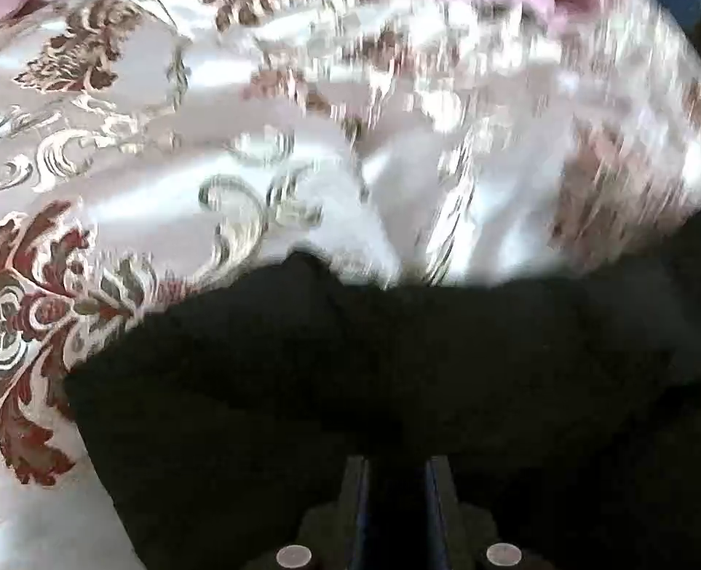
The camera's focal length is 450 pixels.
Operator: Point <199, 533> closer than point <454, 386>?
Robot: yes
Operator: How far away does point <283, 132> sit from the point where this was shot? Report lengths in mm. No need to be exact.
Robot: Its depth is about 273mm.
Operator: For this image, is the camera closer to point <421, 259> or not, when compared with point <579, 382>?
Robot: no
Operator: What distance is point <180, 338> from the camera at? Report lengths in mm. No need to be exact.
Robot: Estimated at 142mm.
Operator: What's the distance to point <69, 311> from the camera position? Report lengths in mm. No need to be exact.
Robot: I'd estimate 175mm.
